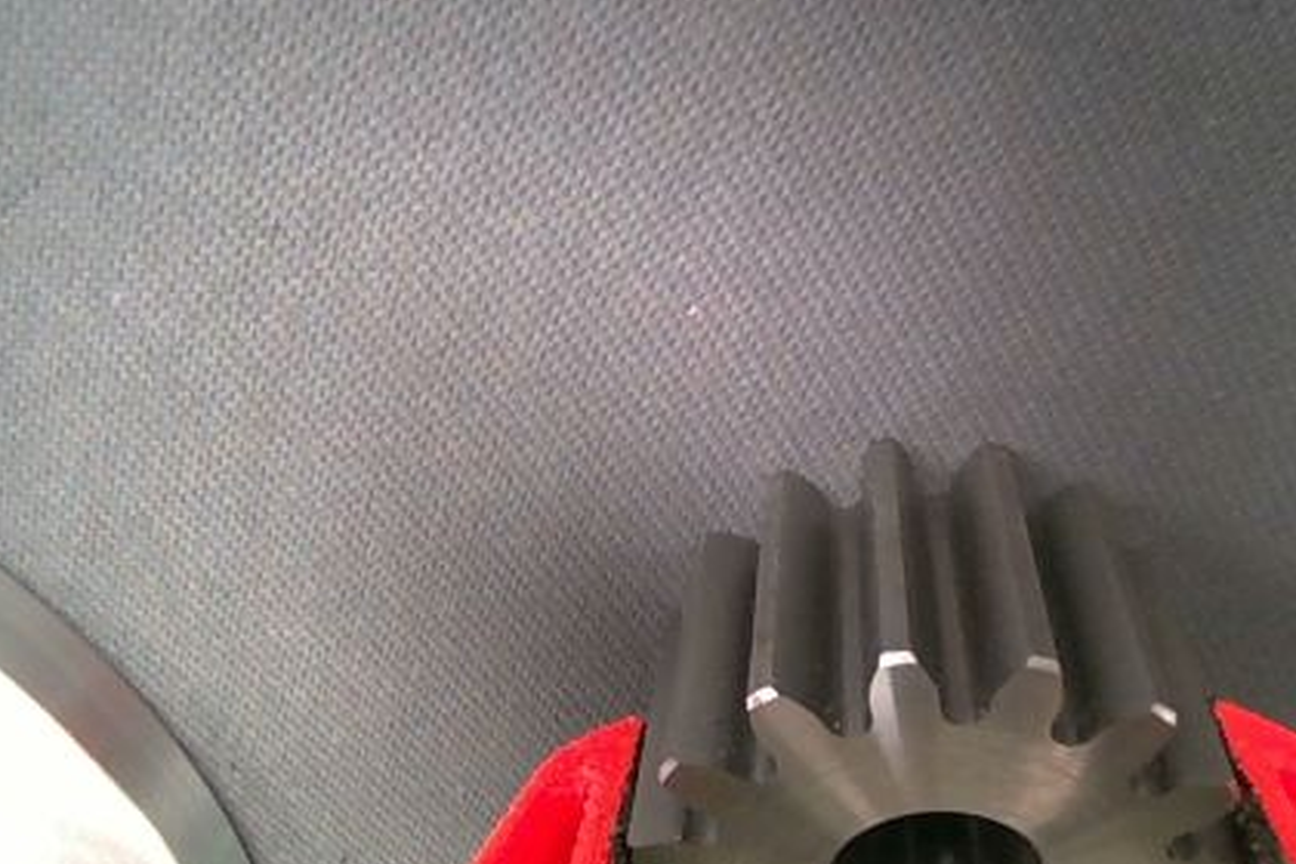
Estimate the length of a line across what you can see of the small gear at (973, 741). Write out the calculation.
Real span: about 4.0 cm
Edge pixels: (633, 852), (1190, 671)
Span in the image = sqrt((1190 - 633)^2 + (852 - 671)^2) = 586 px
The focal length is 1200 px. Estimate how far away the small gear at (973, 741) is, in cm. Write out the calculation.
Distance = focal length * real span / span in the image = 1200 * 4.0 / 586 = 8.2 cm
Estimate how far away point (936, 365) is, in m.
0.087
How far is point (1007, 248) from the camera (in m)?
0.082
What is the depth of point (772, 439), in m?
0.090
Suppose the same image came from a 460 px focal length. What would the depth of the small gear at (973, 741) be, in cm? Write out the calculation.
Distance = focal length * real span / span in the image = 460 * 4.0 / 586 = 3.1 cm
